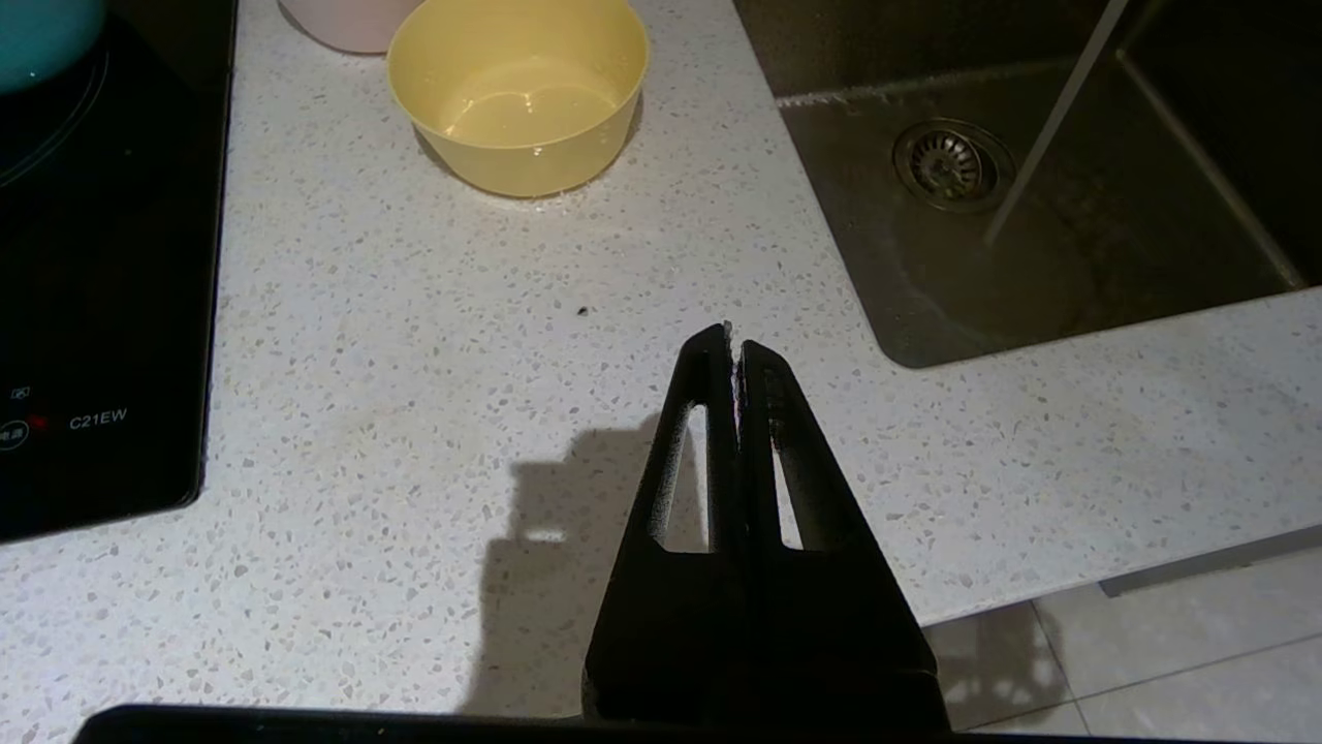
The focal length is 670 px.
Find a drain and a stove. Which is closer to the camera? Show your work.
Drain: pixel (952, 161), depth ≈ 61.8 cm
Stove: pixel (112, 132), depth ≈ 32.5 cm
Comparison: 32.5 < 61.8
Closer to the camera: stove
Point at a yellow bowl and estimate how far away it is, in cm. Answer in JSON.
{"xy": [516, 70], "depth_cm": 34.9}
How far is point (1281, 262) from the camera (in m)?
0.583
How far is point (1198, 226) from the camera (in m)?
0.591
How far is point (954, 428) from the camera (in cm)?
28.4
